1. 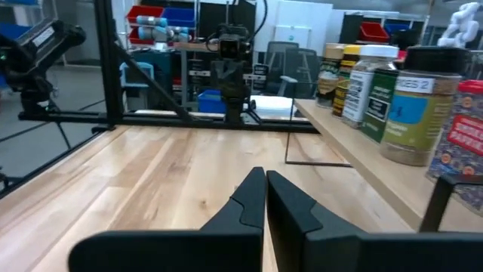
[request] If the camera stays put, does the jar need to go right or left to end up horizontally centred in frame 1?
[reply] left
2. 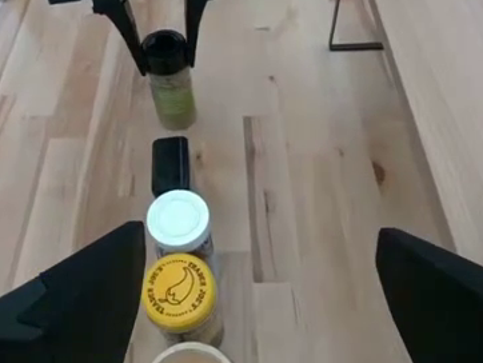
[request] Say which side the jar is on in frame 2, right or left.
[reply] left
